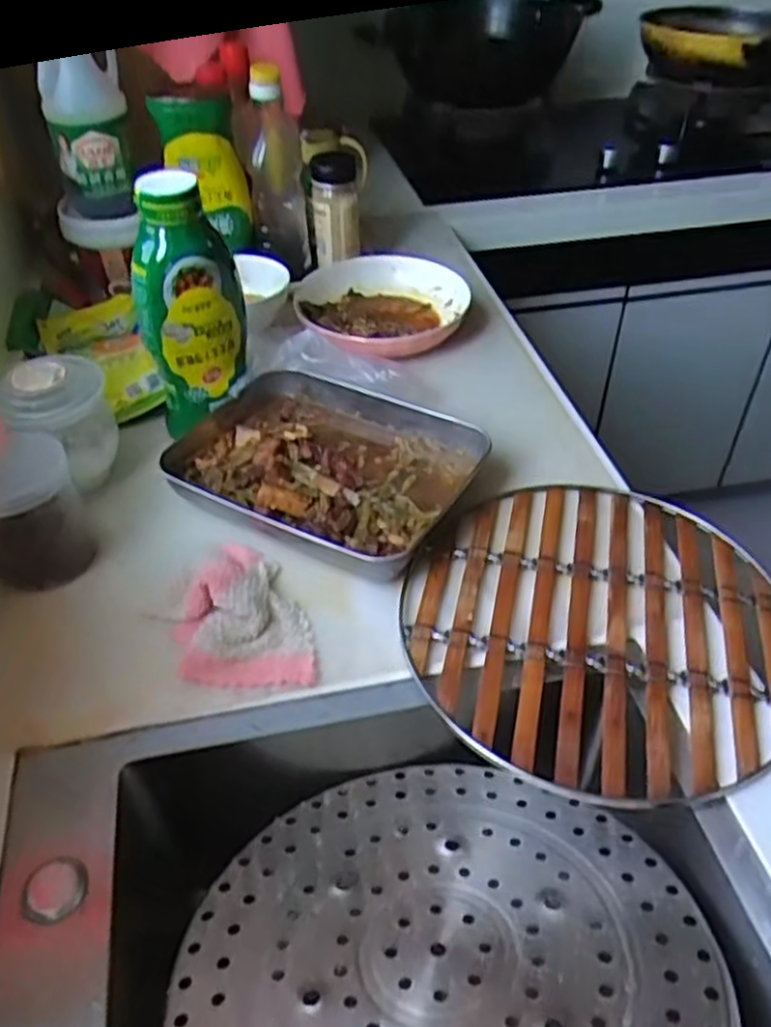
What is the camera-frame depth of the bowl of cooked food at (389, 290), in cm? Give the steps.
Edges: (297, 287), (463, 320)
Real span across the view ≈ 20.4 cm
Span in pixels = √((463 - 297)² + (320 - 287)²) = 169 px
Focal length ≈ 780 px
Distance = focal length · real span / span in pixels = 780 · 20.4 / 169 = 94.2 cm
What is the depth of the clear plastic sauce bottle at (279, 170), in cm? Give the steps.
Edges: (257, 61), (293, 279)
Real span across the view ≈ 26.8 cm
Span in pixels = √((293 - 257)² + (279 - 61)²) = 221 px
Distance = focal length · real span / span in pixels = 780 · 26.8 / 221 = 94.6 cm
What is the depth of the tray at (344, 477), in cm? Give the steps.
Edges: (204, 418), (444, 518)
Real span across the view ≈ 24.0 cm
Span in pixels = √((444 - 204)² + (518 - 418)²) = 260 px
Distance = focal length · real span / span in pixels = 780 · 24.0 / 260 = 72.0 cm
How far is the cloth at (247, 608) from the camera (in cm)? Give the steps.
Edges: (174, 632), (312, 631)
Real span across the view ≈ 10.6 cm
Span in pixels = √((312 - 174)² + (632 - 631)²) = 138 px
Distance = focal length · real span / span in pixels = 780 · 10.6 / 138 = 59.9 cm
